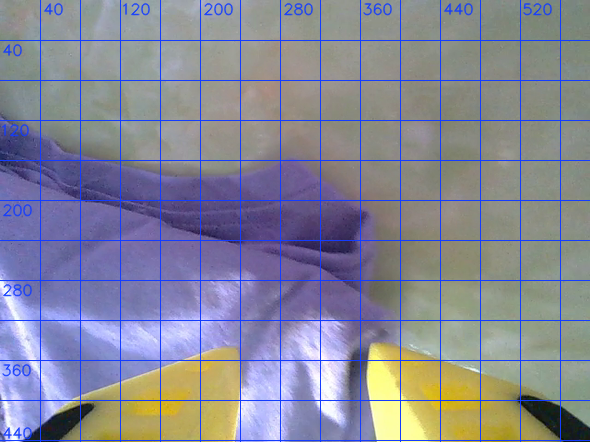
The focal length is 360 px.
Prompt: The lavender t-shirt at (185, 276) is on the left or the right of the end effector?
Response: Left.

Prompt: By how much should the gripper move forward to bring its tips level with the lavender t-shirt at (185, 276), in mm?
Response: 29 mm.

